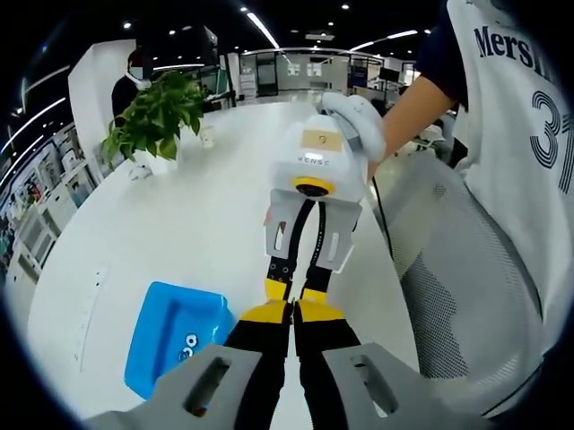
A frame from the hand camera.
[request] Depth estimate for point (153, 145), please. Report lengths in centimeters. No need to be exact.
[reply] roughly 41 cm
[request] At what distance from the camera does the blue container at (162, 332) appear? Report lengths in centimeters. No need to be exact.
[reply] roughly 19 cm
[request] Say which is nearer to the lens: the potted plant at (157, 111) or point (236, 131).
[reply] the potted plant at (157, 111)
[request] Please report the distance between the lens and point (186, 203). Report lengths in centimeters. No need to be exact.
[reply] roughly 41 cm
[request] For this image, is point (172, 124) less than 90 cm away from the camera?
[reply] yep
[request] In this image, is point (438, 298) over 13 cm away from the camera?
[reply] yep
